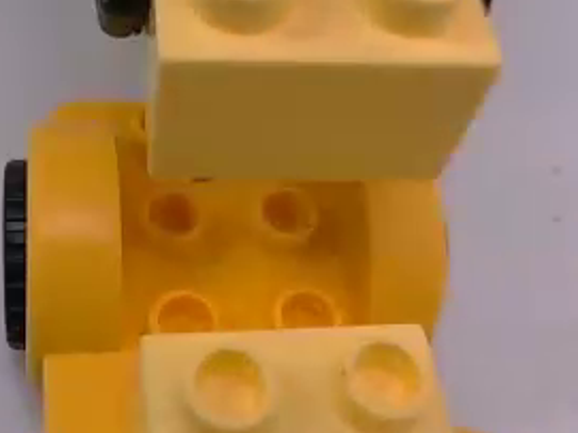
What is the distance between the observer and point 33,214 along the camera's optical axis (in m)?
0.10

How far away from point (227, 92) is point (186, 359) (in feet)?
0.09

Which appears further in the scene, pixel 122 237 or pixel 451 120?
pixel 122 237

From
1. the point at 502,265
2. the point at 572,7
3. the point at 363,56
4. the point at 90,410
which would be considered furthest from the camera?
the point at 572,7

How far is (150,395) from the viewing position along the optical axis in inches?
3.36

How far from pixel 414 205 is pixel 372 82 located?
0.04 m

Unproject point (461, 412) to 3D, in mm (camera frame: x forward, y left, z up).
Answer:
(137, -27, -31)

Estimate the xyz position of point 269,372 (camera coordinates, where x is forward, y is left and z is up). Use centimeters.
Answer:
(8.7, 0.2, -1.6)

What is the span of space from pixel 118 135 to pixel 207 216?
17mm

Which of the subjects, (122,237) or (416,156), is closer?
(416,156)

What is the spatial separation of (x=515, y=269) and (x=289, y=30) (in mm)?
92

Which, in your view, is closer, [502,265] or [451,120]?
[451,120]

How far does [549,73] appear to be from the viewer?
0.610 feet

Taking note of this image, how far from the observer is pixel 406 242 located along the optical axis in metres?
0.11

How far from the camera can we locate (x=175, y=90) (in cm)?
7.5

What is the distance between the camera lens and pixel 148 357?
8.7 cm

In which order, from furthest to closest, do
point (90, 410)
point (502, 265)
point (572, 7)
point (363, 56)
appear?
point (572, 7) → point (502, 265) → point (90, 410) → point (363, 56)

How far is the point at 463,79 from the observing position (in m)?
0.08

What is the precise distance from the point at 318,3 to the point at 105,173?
40 millimetres

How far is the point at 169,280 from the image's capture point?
0.11 m

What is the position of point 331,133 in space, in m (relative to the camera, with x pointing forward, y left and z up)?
(0.083, -0.004, 0.008)

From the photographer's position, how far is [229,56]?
7.4cm
